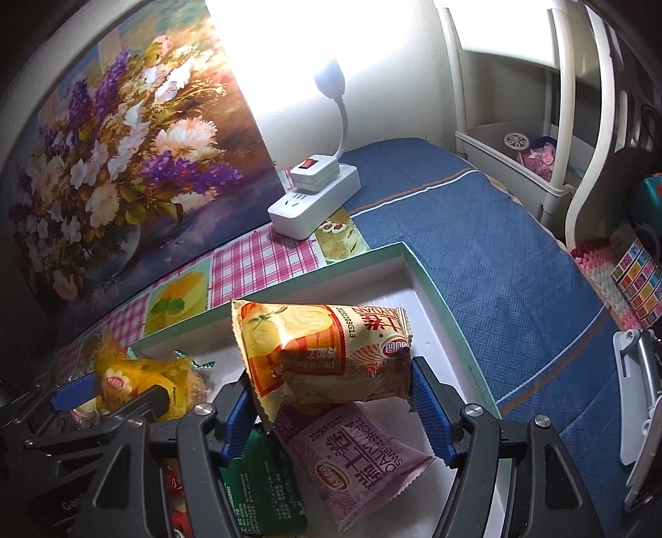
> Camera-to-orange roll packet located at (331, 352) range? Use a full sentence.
From where the picture was taken, the orange roll packet located at (331, 352) is about 97 mm away.
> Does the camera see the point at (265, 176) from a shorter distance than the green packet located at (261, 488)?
no
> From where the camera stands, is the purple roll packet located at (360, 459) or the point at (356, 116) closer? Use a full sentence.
Of the purple roll packet located at (360, 459) and the point at (356, 116), nearest the camera position is the purple roll packet located at (360, 459).
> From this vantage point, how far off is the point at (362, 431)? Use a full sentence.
The range from the camera to the point at (362, 431) is 110 mm.
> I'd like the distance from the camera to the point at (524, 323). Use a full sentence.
From the look of it, the point at (524, 323) is 150 mm from the camera.
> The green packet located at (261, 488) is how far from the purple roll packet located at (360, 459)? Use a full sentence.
In the real scene, the purple roll packet located at (360, 459) and the green packet located at (261, 488) are separated by 63 mm, point to point.
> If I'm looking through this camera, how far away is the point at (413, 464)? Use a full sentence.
From where the picture was taken, the point at (413, 464) is about 101 mm away.
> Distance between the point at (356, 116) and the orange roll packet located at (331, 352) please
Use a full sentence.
The distance of the point at (356, 116) from the orange roll packet located at (331, 352) is about 392 mm.
